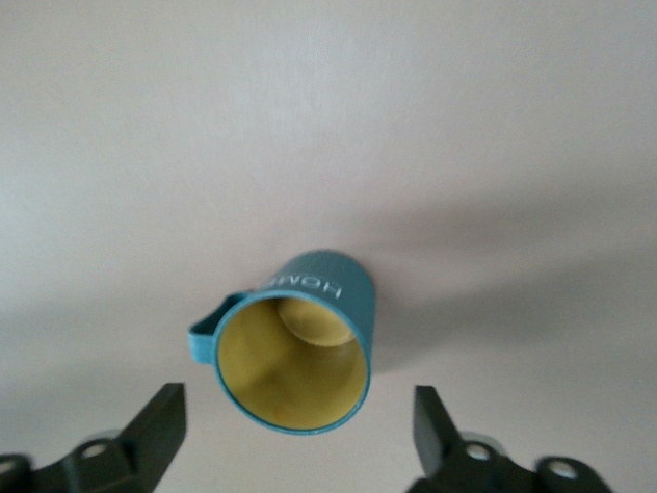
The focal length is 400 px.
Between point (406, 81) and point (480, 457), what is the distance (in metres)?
0.221

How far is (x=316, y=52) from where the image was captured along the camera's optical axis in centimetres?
26.0

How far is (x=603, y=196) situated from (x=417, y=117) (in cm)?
12.7

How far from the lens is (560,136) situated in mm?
247

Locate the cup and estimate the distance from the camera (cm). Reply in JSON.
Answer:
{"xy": [298, 356], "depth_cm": 28.4}

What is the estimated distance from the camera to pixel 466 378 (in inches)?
11.54

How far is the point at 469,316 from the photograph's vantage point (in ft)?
0.927

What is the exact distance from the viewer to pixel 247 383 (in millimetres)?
234

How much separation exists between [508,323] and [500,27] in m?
0.191

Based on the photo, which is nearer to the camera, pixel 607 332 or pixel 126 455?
pixel 126 455

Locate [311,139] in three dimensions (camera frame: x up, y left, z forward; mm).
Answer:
(72, 12, 273)

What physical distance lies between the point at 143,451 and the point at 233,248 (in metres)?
0.194

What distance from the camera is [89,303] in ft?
1.101

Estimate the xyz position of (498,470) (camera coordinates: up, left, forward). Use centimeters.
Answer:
(-5.5, -4.2, 9.8)

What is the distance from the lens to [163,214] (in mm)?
306

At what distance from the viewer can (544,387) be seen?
0.285 m
